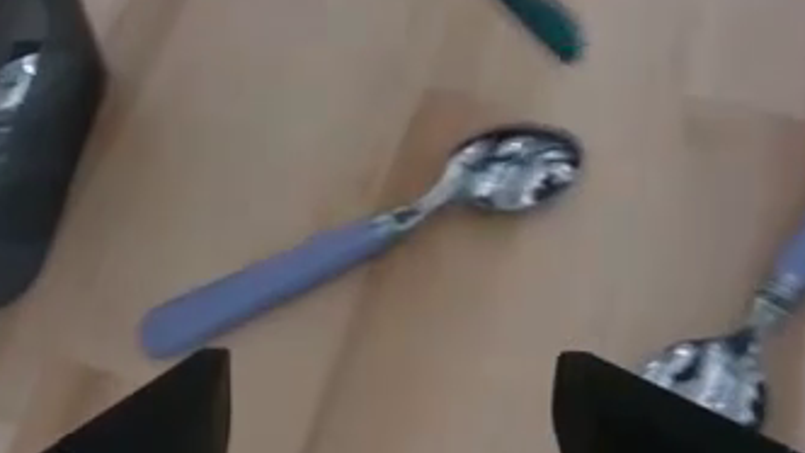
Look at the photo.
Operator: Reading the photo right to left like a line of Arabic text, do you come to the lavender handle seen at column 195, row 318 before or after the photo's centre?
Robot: after
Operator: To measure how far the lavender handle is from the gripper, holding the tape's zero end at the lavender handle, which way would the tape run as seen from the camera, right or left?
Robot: right
